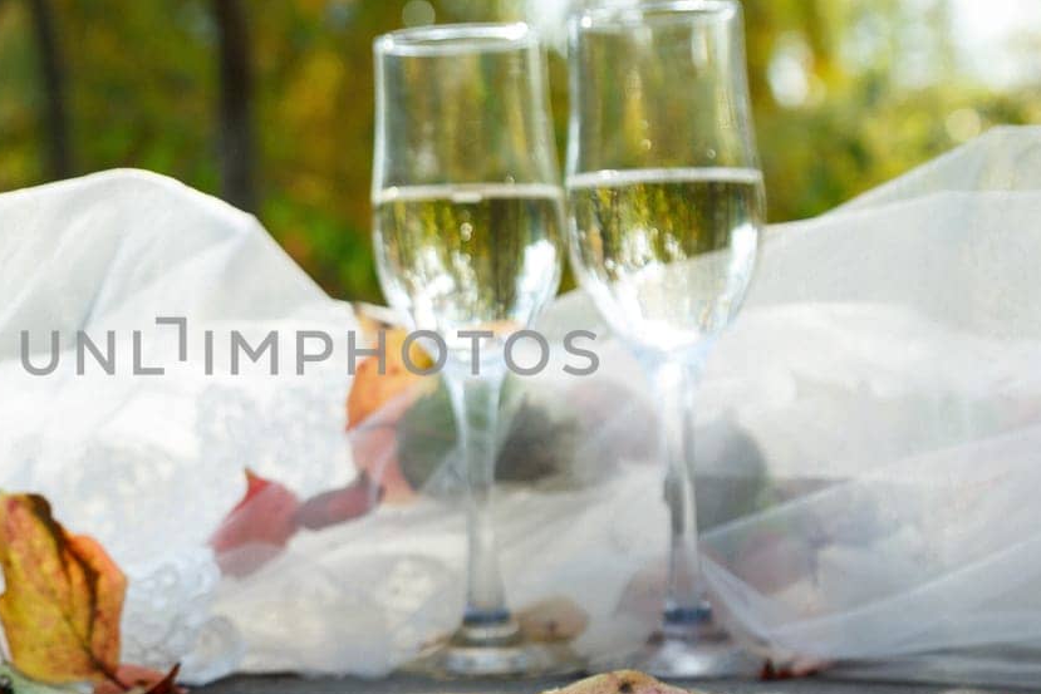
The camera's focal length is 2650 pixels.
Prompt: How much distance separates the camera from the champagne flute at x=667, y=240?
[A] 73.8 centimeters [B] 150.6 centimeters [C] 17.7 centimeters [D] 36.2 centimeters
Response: A

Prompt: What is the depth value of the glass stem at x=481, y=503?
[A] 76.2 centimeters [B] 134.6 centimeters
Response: A

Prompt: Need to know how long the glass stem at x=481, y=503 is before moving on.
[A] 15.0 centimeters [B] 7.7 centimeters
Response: B

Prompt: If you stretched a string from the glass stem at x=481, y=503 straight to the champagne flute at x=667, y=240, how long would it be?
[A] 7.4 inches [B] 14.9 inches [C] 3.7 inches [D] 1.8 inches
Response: C

